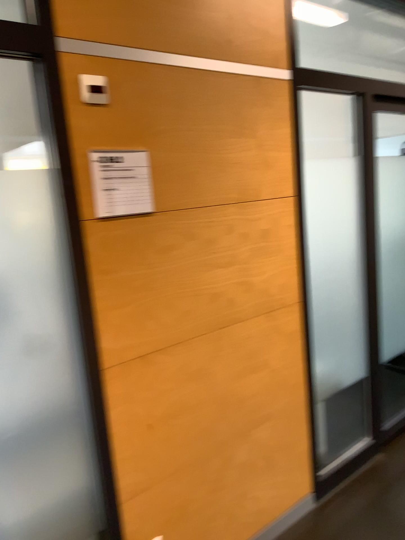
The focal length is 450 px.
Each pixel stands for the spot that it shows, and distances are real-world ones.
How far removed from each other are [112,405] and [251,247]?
873 mm

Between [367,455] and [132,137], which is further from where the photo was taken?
[367,455]

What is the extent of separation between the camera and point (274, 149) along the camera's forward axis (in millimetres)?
2008

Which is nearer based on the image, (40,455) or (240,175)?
(40,455)

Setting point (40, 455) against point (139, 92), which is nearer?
point (40, 455)

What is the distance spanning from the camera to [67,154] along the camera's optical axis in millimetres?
1373

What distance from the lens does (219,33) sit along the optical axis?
1.75 metres

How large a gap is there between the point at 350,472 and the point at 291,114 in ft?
6.43

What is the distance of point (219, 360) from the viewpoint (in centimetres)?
188

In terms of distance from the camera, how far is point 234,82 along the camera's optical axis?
1818 mm

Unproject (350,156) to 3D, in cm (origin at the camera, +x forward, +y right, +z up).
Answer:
(242, 80, 58)

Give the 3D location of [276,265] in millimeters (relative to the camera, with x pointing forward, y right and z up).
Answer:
(2078, 347, -8)

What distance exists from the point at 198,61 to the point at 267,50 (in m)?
0.42

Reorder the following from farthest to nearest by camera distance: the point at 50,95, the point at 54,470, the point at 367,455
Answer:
the point at 367,455, the point at 54,470, the point at 50,95

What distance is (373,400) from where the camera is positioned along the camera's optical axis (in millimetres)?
2695

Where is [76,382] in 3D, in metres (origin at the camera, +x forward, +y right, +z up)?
(1.47, -0.41, -0.39)

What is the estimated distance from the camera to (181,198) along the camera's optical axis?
66.5 inches

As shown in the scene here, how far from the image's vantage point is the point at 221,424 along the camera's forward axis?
1.91 meters

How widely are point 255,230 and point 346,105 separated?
928 mm

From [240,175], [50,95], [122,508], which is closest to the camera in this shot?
[50,95]

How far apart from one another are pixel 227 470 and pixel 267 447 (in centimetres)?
27

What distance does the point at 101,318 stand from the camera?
4.90ft

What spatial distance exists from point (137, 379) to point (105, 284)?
0.38m
